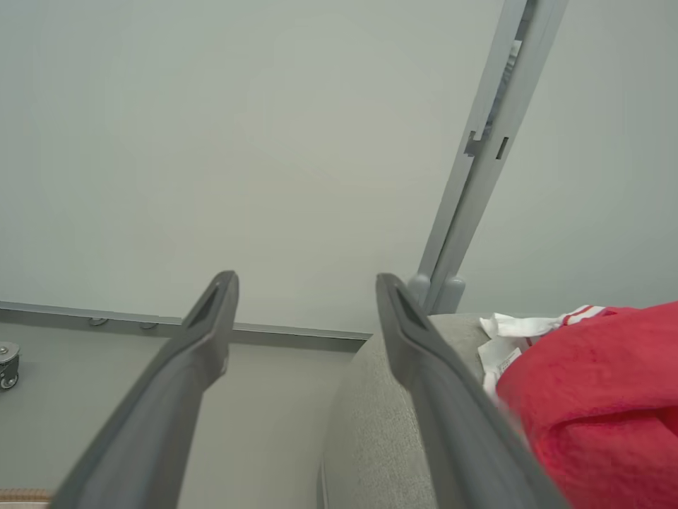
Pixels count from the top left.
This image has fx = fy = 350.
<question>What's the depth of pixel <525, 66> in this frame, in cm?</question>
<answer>Roughly 52.0cm from the viewpoint.</answer>
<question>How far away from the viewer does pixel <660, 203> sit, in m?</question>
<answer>Roughly 0.650m.</answer>
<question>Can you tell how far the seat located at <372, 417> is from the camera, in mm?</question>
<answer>Its depth is about 330mm.</answer>
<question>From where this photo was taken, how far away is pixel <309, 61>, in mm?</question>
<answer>It's about 477mm away.</answer>
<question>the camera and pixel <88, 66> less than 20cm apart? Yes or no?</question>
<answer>no</answer>
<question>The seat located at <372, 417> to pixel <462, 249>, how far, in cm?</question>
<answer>Best guess: 41.3cm.</answer>
